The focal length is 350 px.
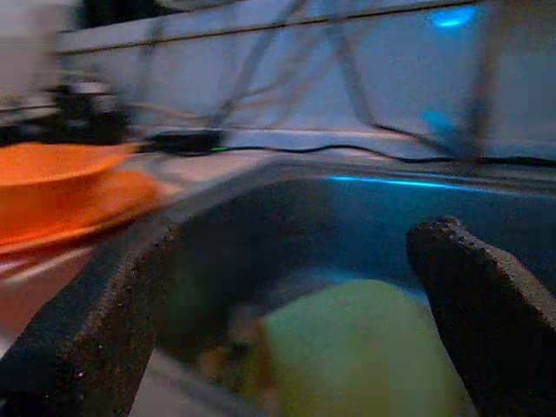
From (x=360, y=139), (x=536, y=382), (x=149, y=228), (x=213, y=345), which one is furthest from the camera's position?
(x=360, y=139)

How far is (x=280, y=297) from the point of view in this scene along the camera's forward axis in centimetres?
43.9

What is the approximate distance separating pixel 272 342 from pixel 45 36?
834 millimetres

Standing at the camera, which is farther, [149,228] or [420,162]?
[420,162]

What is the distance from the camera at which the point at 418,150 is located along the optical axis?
1.605 feet

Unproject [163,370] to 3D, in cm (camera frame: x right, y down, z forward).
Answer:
(-4.8, 7.1, 14.8)

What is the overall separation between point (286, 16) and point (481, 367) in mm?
520

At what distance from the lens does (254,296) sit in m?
0.428

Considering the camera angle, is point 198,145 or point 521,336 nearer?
point 521,336

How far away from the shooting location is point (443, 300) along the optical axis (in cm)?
8.6

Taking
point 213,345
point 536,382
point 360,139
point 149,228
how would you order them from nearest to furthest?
point 536,382 < point 149,228 < point 213,345 < point 360,139

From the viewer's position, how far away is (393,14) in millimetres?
447

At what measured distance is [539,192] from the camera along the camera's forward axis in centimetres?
38.3

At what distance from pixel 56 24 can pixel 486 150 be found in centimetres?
90.5

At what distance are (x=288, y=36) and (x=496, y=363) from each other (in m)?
0.523

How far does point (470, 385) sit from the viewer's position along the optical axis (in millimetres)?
77

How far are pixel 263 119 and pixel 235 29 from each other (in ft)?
0.474

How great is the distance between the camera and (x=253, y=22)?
1.721 feet

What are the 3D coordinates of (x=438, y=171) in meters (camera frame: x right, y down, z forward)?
(0.199, -0.039, 0.435)

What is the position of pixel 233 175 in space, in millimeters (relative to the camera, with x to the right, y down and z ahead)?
(-56, -35, 446)

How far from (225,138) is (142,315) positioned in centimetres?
55.7

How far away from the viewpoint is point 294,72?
539 mm

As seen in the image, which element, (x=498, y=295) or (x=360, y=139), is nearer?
(x=498, y=295)
